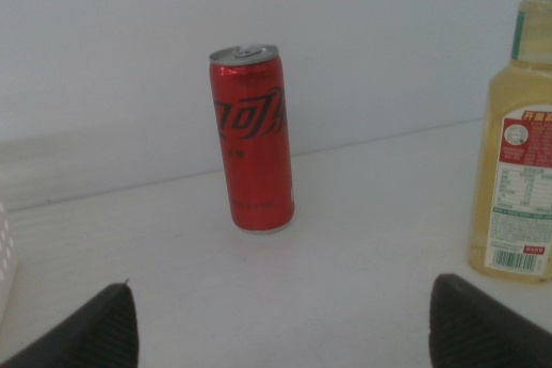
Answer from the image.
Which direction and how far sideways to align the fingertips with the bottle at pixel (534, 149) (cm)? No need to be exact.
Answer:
About 16 cm right, I think.
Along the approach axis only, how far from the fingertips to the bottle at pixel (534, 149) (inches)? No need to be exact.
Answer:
Around 7 in forward.
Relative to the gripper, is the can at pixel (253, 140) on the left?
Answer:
yes
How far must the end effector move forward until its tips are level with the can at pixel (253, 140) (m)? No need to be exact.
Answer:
Roughly 0.25 m ahead of the tips.
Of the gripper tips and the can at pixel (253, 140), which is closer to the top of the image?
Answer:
The can at pixel (253, 140) is nearer the top of the image than the gripper tips.
